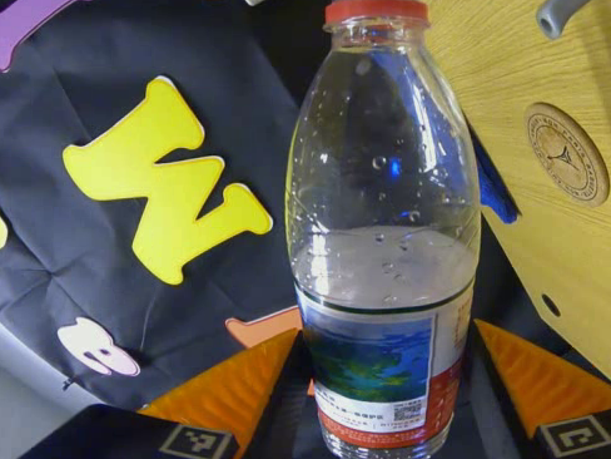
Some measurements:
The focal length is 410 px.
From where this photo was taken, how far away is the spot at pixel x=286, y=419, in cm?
10.1

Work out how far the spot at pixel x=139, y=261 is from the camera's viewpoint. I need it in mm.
681

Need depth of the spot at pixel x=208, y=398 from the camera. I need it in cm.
9.8

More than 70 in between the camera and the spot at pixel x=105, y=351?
no

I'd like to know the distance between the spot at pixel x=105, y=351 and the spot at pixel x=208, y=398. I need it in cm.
91.0

